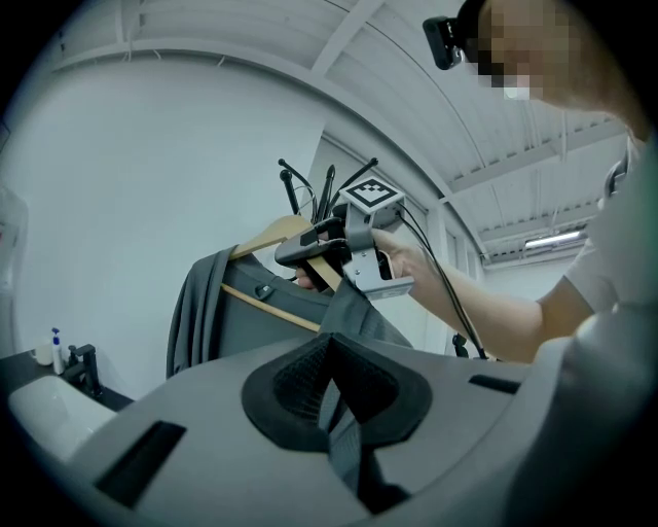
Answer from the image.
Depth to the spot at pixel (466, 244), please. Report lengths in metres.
Looks like 2.114 metres.

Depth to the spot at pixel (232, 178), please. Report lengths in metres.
Looks like 0.547 metres.

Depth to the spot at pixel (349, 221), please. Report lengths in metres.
Looks like 0.179 metres.

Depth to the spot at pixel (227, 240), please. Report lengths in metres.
Looks like 0.517 metres.

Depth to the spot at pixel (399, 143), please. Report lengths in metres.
Looks like 1.117 metres.

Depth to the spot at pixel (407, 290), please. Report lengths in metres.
Looks like 0.167 metres.

